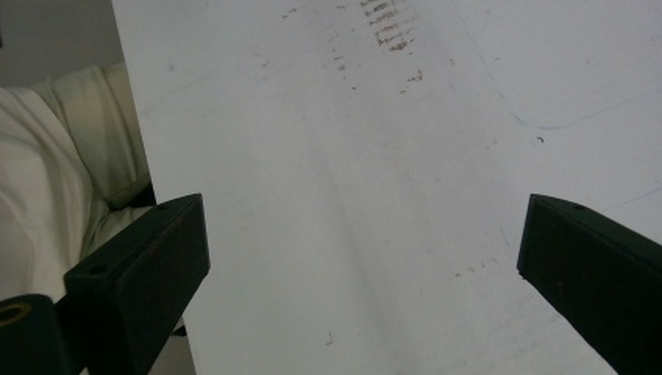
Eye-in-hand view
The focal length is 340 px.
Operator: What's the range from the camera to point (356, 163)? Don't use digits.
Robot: twenty-eight centimetres
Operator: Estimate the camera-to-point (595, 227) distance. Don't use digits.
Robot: seven centimetres
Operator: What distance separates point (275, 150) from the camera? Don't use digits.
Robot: twenty-eight centimetres
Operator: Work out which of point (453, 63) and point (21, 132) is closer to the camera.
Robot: point (453, 63)
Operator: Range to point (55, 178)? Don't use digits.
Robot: thirty-five centimetres
